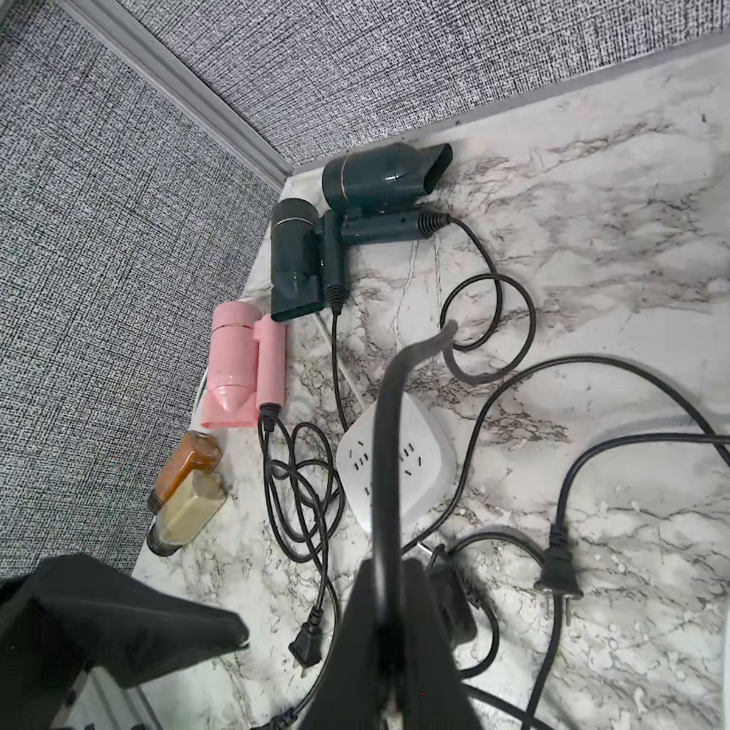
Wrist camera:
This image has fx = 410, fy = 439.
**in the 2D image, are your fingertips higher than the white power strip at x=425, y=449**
No.

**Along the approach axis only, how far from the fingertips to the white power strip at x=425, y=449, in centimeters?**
Around 20.7 cm to go.

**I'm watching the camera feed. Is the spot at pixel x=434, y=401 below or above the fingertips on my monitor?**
In the camera image, the spot at pixel x=434, y=401 is above the fingertips.

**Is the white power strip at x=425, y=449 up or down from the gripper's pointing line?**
Go down.

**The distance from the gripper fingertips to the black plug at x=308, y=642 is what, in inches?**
13.0 in in a straight line.

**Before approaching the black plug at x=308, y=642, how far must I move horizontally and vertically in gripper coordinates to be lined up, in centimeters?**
Move the gripper 7.9 cm left and 28.3 cm down.

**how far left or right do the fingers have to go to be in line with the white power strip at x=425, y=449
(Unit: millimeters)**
Estimate: 22 mm right.

